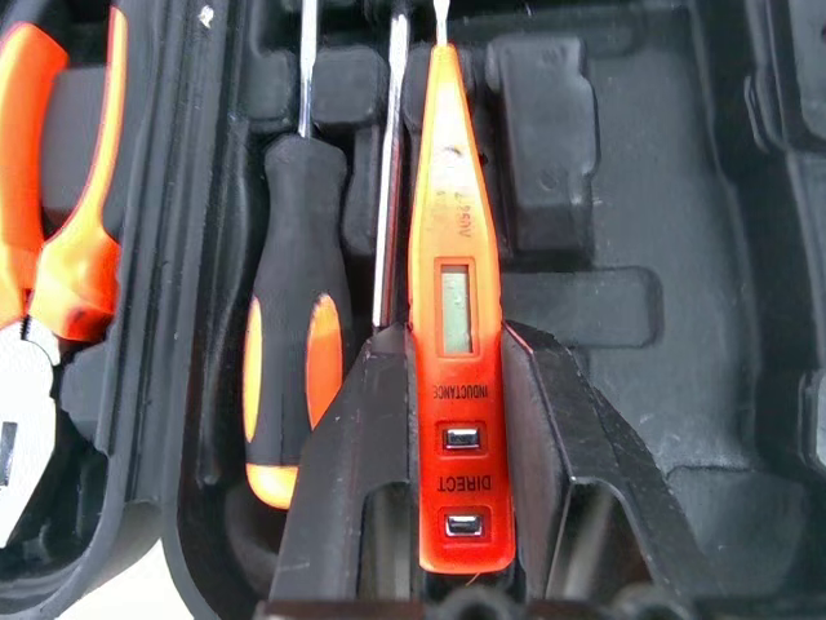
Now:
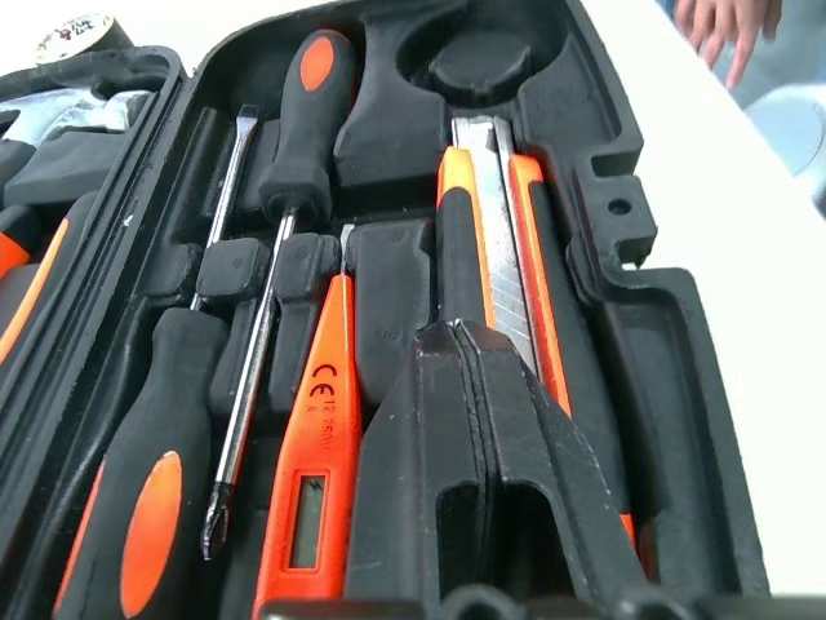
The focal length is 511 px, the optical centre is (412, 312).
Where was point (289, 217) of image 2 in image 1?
[403, 21]
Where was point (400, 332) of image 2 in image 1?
[562, 177]
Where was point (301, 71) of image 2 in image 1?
out of view
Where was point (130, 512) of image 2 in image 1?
[298, 354]
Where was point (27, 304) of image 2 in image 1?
[113, 126]
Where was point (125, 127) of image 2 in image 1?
out of view
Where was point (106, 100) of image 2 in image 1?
out of view
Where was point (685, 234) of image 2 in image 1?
out of view
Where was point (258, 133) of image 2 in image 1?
out of view
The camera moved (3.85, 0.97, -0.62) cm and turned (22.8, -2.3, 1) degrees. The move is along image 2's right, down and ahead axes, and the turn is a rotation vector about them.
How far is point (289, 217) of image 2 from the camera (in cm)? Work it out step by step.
Same point in image 1: (403, 21)
Lens distortion: small
With the camera's turn undone = (403, 21) rotated by (-22.8, 2.3, -1) degrees = (421, 251)
Disparity in x = 421 - 289 = 132 px
Pixels from centre = 421 - 412 = 9 px
Depth = (focal length × move right - pixels from centre × move ahead) / disparity = (511 × 3.85 - 9 × (-0.62)) / 132 = (1967.35 - (-5.58)) / 132 = 1972.93 / 132 = 14.9 cm
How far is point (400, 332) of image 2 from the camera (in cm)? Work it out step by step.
Same point in image 1: (562, 177)
Lens distortion: small
With the camera's turn undone = (562, 177) rotated by (-22.8, 2.3, -1) degrees = (580, 381)
Disparity in x = 580 - 400 = 180 px
Pixels from centre = 580 - 412 = 168 px
Depth = (focal length × move right - pixels from centre × move ahead) / disparity = (511 × 3.85 - 168 × (-0.62)) / 180 = (1967.35 - (-104.16)) / 180 = 2071.51 / 180 = 11.5 cm
